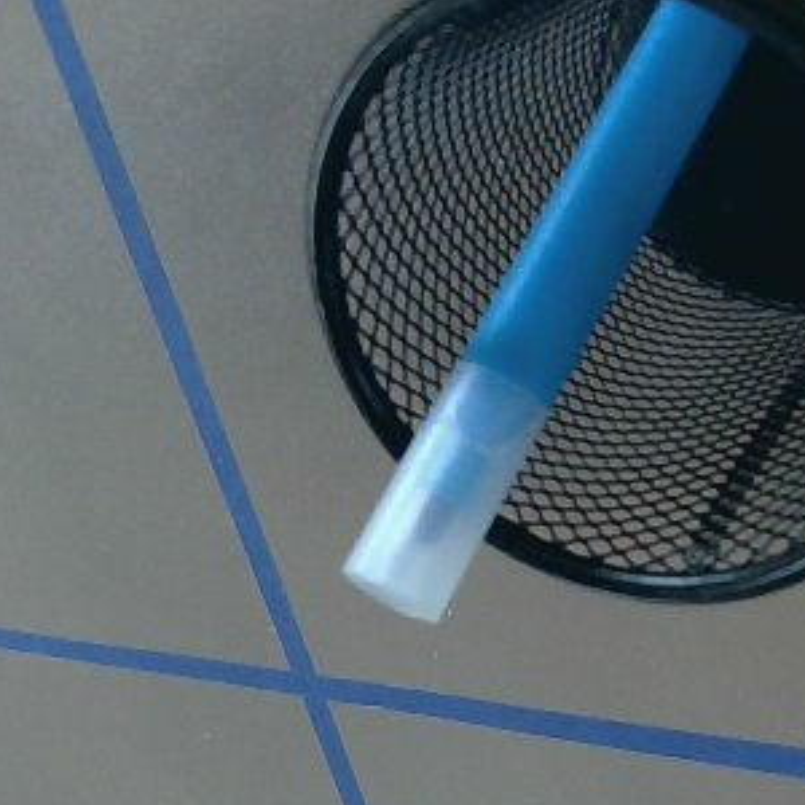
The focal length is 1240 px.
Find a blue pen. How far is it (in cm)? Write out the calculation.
Pixel: (556, 307)
Opposite edges: (502, 284), (592, 332)
Size in pixels = √((592 − 502)² + (332 − 284)²) = 102 px
Actual size ≈ 1.5 cm
Depth = focal length × actual size / size in pixels = 1240 × 1.5 / 102 = 18.2 cm
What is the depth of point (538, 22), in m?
0.195
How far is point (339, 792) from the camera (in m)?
0.427
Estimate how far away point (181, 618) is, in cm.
41.9
